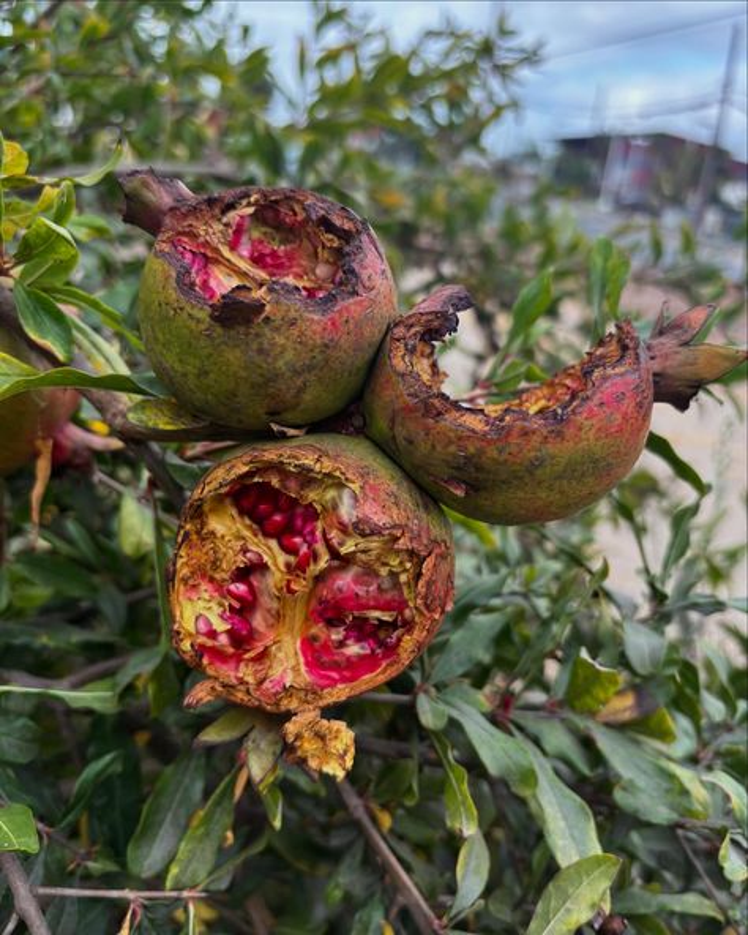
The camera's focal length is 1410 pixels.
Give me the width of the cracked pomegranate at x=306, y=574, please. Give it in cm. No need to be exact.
8
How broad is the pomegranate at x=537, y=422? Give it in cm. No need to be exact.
6
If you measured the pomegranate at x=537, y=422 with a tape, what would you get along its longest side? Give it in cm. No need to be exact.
10
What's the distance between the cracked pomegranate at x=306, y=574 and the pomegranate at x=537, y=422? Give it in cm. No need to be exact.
7
